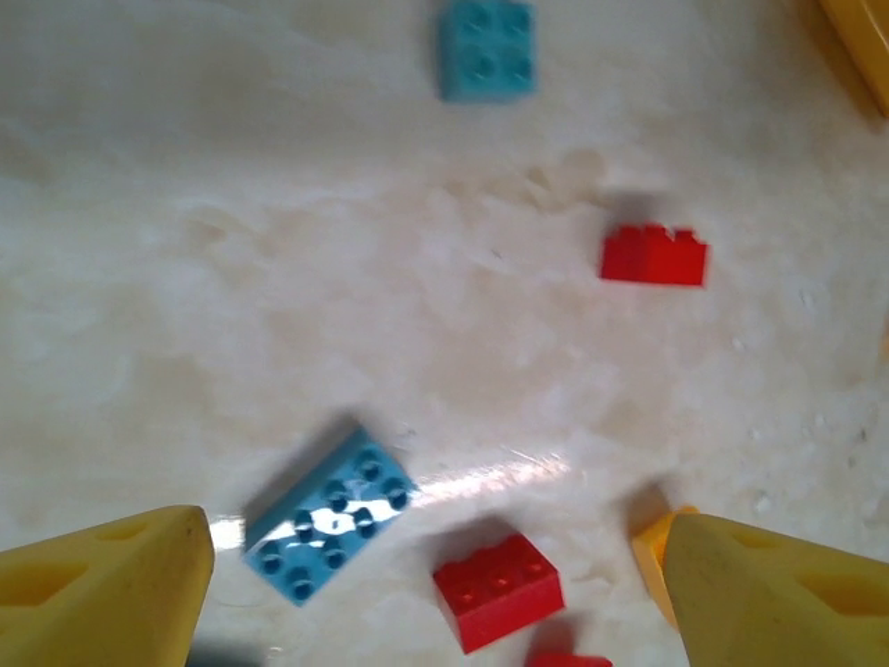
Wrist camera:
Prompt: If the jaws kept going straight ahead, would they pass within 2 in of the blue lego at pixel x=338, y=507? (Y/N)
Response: N

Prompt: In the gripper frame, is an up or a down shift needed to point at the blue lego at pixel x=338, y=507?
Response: down

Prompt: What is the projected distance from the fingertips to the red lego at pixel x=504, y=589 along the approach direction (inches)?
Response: 3.4 in

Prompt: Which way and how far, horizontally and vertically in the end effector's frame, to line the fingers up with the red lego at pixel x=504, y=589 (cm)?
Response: right by 2.7 cm, then down by 11.9 cm

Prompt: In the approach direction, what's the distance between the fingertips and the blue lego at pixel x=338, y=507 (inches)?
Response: 3.4 in

